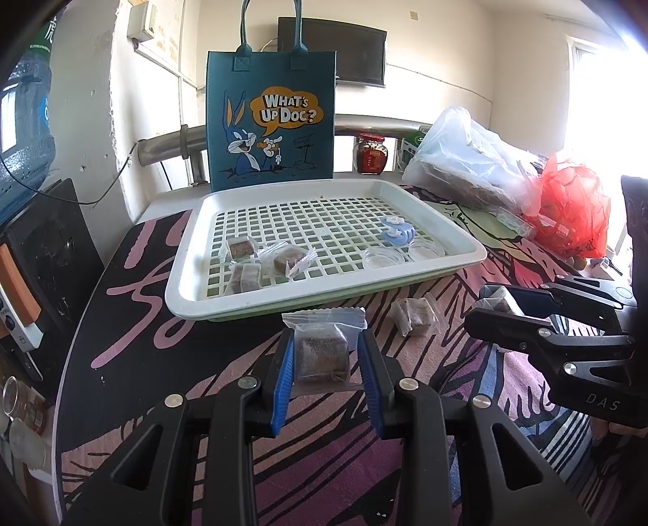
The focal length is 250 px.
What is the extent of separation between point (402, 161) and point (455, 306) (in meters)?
0.517

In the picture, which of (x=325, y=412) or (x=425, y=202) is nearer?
(x=325, y=412)

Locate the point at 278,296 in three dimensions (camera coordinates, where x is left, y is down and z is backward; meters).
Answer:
(0.032, 0.017, -0.166)

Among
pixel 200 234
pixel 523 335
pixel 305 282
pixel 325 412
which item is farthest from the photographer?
pixel 200 234

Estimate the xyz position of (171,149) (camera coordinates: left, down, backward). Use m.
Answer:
(0.336, -0.267, -0.419)

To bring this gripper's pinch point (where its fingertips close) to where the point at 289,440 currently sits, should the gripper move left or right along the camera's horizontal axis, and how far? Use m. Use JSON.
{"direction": "left", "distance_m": 0.021}

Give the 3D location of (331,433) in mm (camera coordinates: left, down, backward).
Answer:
(-4, 97, -125)

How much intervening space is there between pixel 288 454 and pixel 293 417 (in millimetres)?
25

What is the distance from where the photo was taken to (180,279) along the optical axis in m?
0.177

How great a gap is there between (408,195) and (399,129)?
364 mm

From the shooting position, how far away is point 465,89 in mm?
1532

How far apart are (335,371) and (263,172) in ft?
1.473

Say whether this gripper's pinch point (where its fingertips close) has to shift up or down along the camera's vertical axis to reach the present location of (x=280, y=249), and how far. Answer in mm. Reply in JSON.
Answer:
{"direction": "up", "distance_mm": 56}

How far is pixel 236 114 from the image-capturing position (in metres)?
0.378

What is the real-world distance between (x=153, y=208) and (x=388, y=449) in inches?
20.73

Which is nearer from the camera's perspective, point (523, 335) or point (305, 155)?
point (523, 335)

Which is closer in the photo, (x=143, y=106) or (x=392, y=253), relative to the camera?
(x=392, y=253)

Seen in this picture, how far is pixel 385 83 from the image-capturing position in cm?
132.8

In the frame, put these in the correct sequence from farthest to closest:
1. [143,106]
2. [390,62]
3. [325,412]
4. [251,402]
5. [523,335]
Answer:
1. [390,62]
2. [143,106]
3. [325,412]
4. [523,335]
5. [251,402]

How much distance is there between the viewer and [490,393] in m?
0.139

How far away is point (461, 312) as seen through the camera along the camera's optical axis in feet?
0.687

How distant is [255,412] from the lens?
0.069 meters

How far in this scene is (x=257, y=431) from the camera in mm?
65

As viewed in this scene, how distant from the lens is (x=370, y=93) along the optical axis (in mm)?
1415

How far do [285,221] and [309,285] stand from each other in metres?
0.164

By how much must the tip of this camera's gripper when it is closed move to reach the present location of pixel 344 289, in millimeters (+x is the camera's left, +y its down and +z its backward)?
(-14, -22, -48)

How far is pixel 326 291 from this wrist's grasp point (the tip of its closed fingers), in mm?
48
